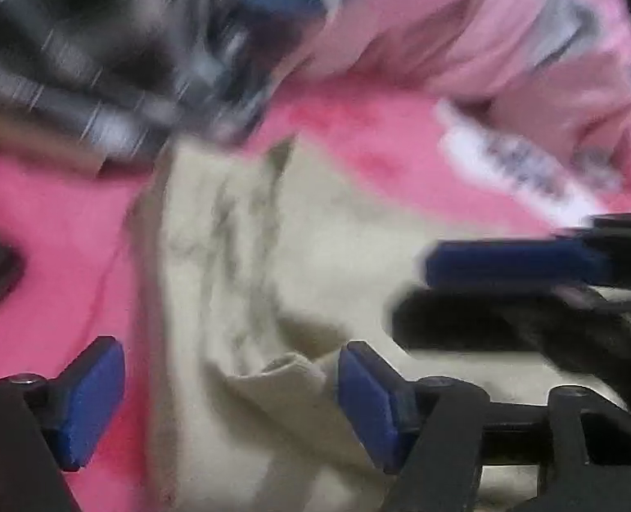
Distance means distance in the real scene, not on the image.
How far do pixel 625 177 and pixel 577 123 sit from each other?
0.158 m

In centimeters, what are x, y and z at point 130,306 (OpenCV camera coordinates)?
(-7.3, 2.1, 23.7)

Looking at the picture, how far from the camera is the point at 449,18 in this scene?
72.4 centimetres

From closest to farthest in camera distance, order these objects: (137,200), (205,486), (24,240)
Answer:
(205,486), (24,240), (137,200)

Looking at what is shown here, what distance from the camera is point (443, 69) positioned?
0.736 m

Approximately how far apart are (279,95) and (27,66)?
0.325 m

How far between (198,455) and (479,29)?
2.333ft

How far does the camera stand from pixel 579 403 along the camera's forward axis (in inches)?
3.85

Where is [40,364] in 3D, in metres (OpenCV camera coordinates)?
(-0.093, 0.039, 0.193)

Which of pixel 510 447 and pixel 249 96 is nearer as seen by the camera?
pixel 510 447

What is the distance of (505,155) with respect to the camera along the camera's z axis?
700mm

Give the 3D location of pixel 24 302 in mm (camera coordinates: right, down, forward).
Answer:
(-109, 19, 213)

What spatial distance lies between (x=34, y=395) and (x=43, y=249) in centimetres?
15.9

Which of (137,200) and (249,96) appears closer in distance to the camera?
(137,200)

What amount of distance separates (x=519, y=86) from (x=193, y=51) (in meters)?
0.513

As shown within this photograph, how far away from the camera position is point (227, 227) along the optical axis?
0.821 feet

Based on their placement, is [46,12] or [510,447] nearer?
[510,447]

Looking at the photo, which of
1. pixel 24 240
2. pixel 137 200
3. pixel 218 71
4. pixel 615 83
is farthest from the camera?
pixel 615 83

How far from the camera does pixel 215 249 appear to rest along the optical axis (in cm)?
24.0

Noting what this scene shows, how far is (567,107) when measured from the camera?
74.0 cm

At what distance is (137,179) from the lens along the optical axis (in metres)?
0.321

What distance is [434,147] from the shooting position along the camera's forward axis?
615 mm

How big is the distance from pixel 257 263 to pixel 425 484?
16.9cm
